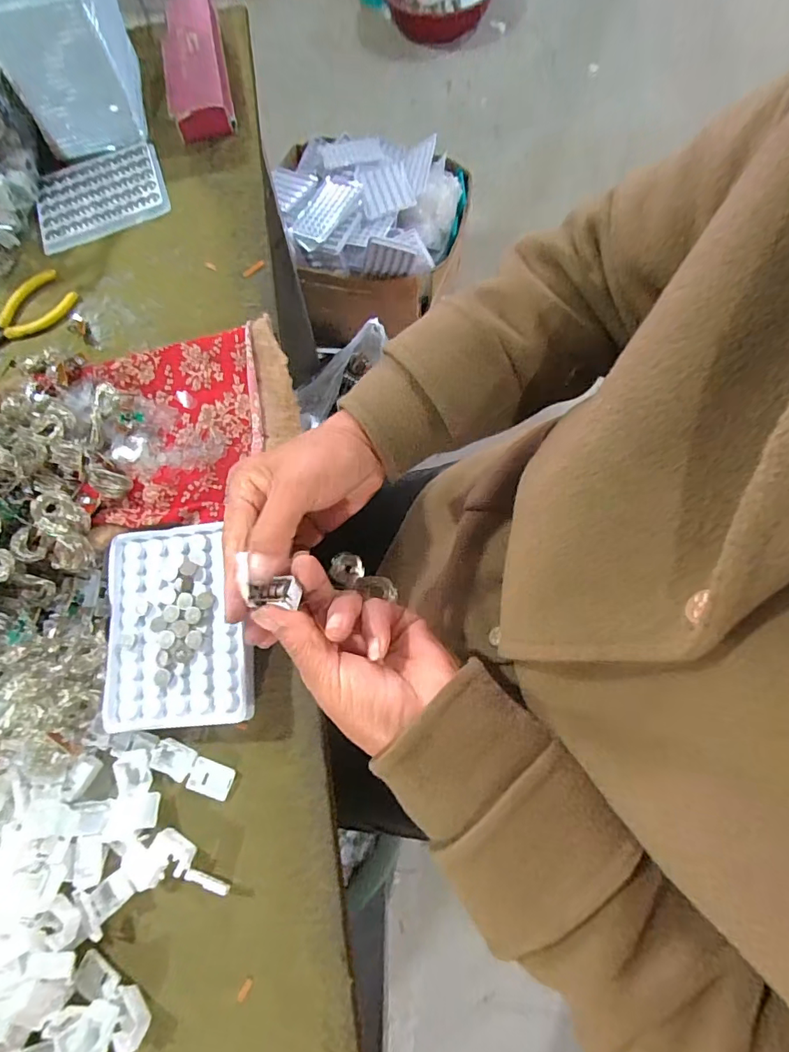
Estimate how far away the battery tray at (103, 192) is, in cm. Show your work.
Endpoints: (38, 219), (163, 175)
Real size: about 12.7 cm
Size in the image = sqrt((163 - 38)^2 + (219 - 175)^2) = 133 px
Focal length: about 490 px
Distance = focal length * real size / size in the image = 490 * 12.7 / 133 = 46.8 cm
